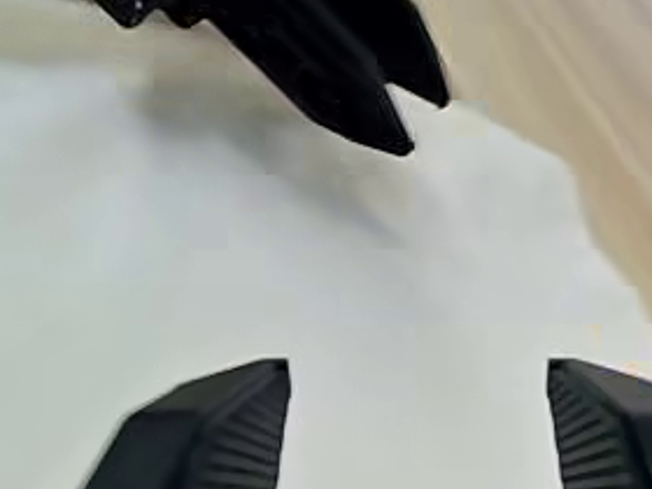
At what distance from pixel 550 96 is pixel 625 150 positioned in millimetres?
59

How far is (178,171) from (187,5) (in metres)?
0.05

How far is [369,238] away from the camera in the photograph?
0.910 ft

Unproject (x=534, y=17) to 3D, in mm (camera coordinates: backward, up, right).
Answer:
(-528, 162, 151)

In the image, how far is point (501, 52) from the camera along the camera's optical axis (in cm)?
47.4

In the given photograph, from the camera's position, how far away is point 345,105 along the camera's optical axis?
0.806 feet

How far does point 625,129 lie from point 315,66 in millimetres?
318

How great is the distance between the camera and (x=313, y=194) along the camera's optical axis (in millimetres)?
279

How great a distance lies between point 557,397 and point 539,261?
251 millimetres

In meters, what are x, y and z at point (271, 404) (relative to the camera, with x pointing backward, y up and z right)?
(-0.092, -0.021, -0.007)

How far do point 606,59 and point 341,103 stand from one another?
1.189 ft

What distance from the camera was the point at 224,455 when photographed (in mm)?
73

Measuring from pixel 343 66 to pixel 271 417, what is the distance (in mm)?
167

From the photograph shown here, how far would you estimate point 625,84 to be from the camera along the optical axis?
522 mm

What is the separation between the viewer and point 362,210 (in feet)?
0.94

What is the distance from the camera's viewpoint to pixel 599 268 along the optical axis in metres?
0.35

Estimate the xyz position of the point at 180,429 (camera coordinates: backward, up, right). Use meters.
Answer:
(-0.070, -0.019, -0.015)

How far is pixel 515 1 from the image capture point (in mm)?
531
